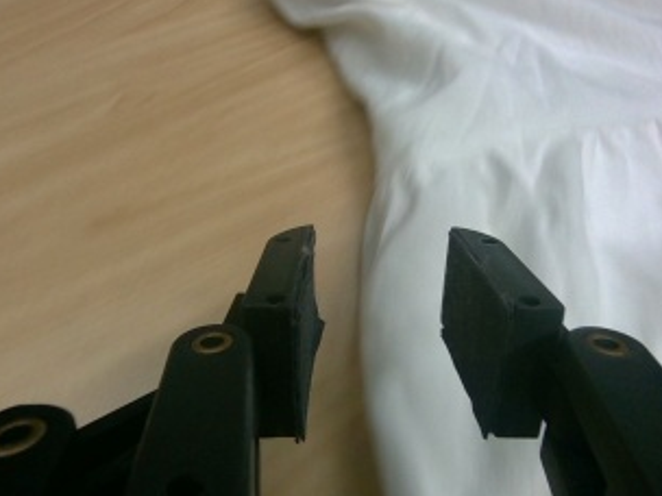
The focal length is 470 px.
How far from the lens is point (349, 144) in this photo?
0.212 m

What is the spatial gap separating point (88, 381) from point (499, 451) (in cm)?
13.1

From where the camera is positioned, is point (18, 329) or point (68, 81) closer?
point (18, 329)

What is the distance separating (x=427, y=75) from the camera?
0.226m

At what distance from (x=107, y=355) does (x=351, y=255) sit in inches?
3.64

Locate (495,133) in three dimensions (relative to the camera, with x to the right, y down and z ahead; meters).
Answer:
(0.072, -0.050, 0.207)

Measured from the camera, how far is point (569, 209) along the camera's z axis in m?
0.186

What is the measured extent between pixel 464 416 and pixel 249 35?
0.693 feet

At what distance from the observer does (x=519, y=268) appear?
8.6cm

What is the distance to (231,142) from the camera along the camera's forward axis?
21.0 centimetres

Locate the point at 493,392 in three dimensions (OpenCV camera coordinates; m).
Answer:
(0.027, 0.025, 0.079)

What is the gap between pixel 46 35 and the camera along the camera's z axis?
243 millimetres

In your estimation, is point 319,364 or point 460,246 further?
point 319,364

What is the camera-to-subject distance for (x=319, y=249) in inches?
7.24

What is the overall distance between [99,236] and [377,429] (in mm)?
126

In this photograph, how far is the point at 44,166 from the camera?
199mm

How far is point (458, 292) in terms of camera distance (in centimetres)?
9.8

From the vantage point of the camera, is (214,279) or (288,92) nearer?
(214,279)

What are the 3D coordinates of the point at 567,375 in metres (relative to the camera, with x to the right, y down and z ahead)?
(0.034, 0.018, 0.067)

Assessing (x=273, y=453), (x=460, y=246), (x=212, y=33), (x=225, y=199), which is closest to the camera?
(x=460, y=246)

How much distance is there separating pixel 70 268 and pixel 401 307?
0.399ft

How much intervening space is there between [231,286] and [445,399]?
8.4 centimetres

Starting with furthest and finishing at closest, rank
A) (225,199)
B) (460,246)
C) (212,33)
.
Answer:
(212,33) > (225,199) > (460,246)
